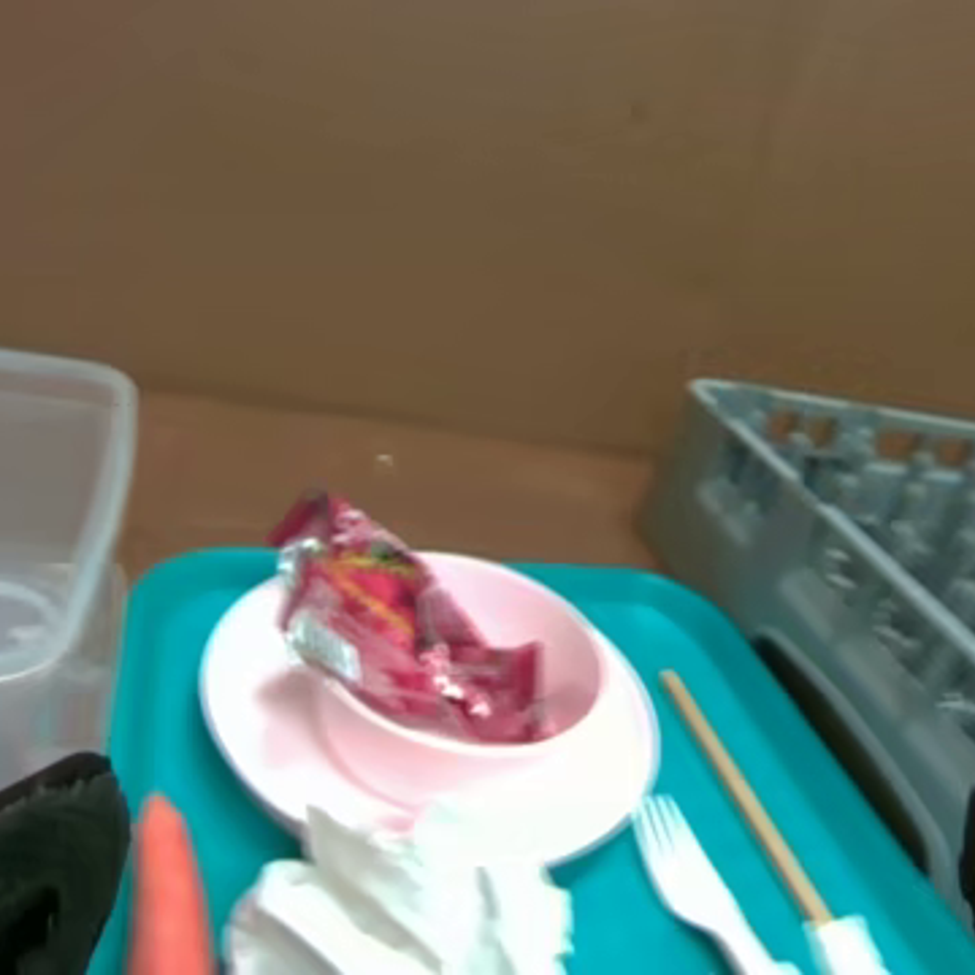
> Turn this picture through a half turn: is the orange carrot then on the right or left of it?
1) right
2) left
1
> Reading the photo as a north-up map, which of the orange carrot or the red crinkled snack wrapper would you reach first when walking in from its northern edge?
1) the orange carrot
2) the red crinkled snack wrapper
2
> Would a gripper nudging the orange carrot straight to the image's vertical midline push it right or left?
1) left
2) right
2
